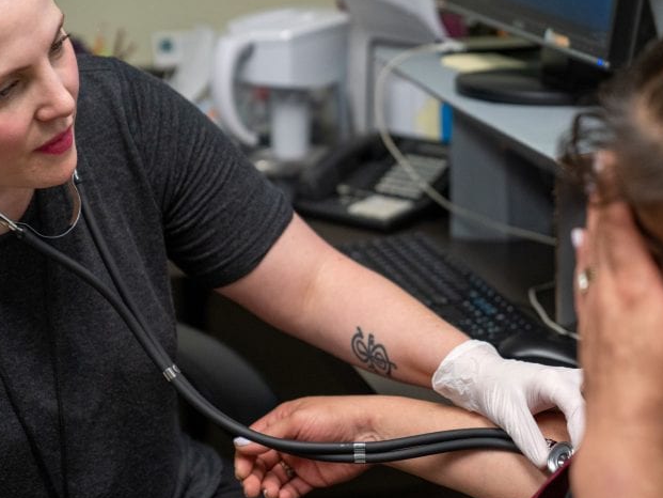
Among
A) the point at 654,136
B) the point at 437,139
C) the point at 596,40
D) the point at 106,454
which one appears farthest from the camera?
the point at 437,139

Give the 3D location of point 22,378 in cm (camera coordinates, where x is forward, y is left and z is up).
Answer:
(120, 33, -14)

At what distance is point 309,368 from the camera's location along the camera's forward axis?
5.67 feet

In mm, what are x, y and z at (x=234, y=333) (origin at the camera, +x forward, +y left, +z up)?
(1913, 164, -143)

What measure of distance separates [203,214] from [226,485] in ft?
1.14

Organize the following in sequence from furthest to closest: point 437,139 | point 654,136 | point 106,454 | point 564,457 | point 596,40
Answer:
point 437,139 → point 596,40 → point 106,454 → point 564,457 → point 654,136

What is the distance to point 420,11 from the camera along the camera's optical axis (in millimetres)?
2071

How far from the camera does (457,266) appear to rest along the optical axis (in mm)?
1617

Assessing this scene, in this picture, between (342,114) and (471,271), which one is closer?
(471,271)

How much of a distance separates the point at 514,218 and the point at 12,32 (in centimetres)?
98

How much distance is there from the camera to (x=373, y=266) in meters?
1.65

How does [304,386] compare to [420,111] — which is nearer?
[304,386]

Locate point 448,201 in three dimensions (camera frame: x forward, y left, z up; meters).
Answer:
(1.92, -0.20, 0.08)

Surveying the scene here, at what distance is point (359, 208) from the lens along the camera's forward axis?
1.90m

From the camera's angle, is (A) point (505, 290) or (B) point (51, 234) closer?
(B) point (51, 234)

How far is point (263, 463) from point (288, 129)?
103cm

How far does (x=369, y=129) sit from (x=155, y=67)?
1.77ft

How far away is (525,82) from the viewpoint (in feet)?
5.50

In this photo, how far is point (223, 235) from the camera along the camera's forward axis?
1325mm

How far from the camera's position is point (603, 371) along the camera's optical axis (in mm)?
787

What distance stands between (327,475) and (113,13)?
150 cm

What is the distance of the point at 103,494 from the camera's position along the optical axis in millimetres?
1249

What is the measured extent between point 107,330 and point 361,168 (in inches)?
36.2
